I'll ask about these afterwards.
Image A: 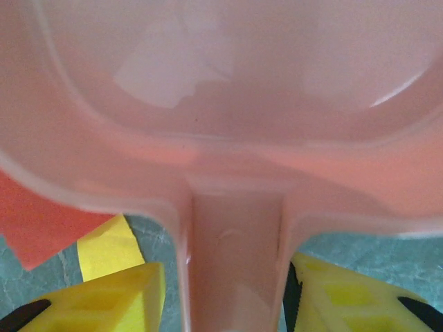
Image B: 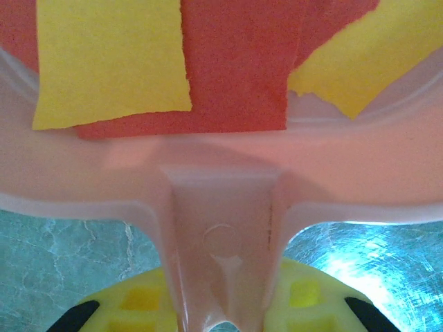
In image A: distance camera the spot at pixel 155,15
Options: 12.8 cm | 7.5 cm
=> 7.5 cm
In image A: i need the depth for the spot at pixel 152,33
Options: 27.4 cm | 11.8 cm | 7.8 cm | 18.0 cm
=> 7.8 cm
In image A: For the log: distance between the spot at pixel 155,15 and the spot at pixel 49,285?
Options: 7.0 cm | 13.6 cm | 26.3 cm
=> 13.6 cm
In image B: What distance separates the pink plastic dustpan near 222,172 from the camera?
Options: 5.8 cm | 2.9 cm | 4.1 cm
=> 5.8 cm
